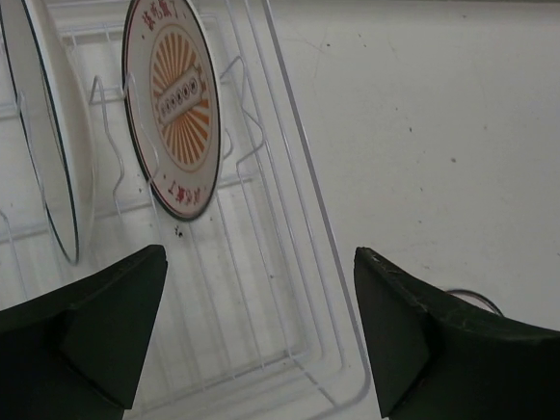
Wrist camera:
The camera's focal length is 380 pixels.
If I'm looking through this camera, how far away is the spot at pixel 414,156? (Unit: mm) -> 474
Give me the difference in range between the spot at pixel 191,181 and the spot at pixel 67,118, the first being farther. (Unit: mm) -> 102
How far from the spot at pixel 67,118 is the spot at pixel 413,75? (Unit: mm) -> 423
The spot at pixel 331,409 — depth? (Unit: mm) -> 409
